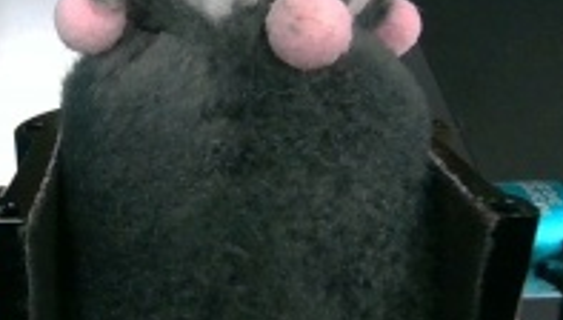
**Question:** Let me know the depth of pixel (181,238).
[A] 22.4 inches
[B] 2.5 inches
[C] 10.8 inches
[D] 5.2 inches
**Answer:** B

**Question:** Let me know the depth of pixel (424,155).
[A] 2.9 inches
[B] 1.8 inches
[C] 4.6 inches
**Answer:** A

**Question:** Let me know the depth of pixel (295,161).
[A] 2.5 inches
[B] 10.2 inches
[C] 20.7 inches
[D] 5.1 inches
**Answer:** A

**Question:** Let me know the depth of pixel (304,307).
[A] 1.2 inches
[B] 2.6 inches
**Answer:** B

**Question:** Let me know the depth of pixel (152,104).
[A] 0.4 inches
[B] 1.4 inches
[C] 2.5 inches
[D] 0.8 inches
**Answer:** C

